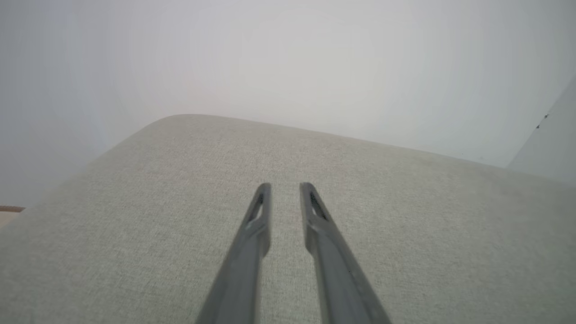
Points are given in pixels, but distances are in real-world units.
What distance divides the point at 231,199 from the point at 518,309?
321 mm

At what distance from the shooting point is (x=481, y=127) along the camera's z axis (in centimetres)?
65.2

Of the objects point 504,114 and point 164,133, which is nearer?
point 164,133

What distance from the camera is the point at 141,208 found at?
25.2cm

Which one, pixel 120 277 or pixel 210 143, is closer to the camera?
pixel 120 277

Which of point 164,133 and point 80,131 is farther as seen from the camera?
point 80,131

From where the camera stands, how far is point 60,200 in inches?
10.06

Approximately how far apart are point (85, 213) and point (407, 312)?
34.1 cm

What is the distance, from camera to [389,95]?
623mm

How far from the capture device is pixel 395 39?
0.546m

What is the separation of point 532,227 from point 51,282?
0.558 m

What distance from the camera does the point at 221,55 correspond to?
60.3 centimetres

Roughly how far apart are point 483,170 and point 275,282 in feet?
1.579

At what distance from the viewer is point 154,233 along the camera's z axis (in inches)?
8.90

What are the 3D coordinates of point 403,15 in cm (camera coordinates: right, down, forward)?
(27.5, -32.0, 51.4)

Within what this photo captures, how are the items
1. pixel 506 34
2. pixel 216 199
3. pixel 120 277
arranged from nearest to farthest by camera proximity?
pixel 120 277, pixel 216 199, pixel 506 34

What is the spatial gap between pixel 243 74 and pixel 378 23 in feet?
1.197

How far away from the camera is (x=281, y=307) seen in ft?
0.611

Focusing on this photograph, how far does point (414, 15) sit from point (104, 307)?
0.714 meters

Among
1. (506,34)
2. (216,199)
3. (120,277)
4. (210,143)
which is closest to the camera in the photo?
(120,277)

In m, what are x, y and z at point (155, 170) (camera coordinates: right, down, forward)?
(-0.185, 0.024, 0.314)

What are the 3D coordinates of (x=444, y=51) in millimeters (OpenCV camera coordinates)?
(400, -257, 553)

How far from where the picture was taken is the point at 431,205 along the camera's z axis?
307 mm
